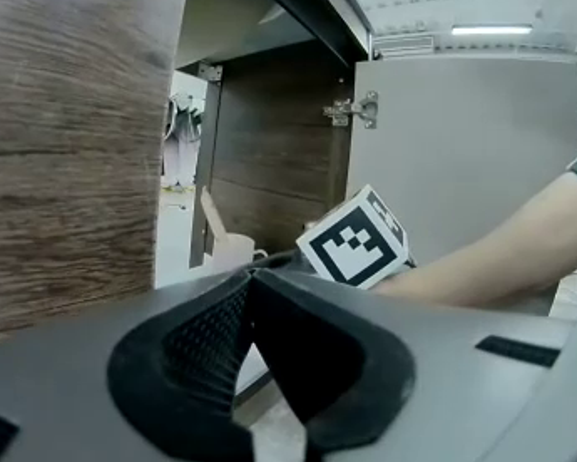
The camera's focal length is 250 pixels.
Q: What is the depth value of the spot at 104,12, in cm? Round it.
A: 7 cm
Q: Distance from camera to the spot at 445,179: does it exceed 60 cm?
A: no
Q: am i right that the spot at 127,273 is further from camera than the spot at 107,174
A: yes
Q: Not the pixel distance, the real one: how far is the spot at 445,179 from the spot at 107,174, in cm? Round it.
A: 42 cm
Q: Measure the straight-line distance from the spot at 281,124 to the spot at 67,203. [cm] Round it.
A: 48 cm
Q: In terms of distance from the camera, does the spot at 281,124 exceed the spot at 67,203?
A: yes
